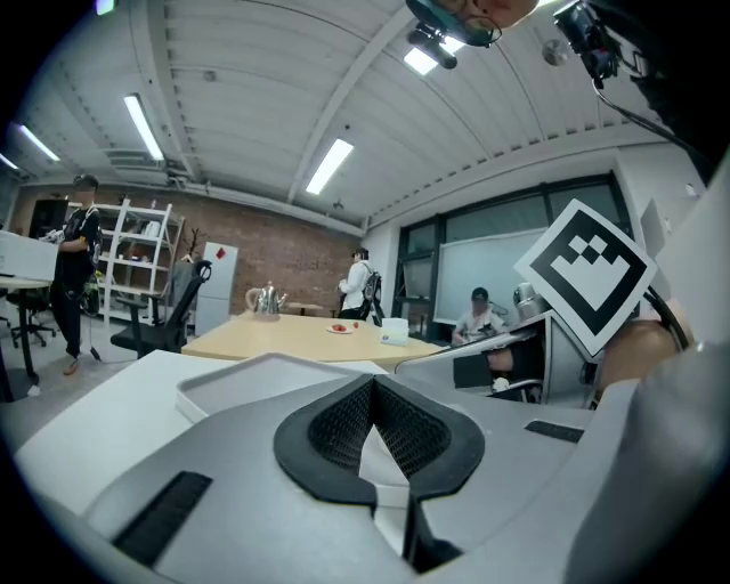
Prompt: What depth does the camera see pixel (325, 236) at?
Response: approx. 3.73m

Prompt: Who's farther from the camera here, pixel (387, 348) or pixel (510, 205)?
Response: pixel (510, 205)

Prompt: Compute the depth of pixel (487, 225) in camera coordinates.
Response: approx. 2.14m

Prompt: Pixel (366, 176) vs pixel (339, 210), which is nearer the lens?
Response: pixel (366, 176)

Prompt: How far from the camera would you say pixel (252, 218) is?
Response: approx. 2.87m

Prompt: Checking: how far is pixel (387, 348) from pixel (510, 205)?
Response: approx. 2.61m

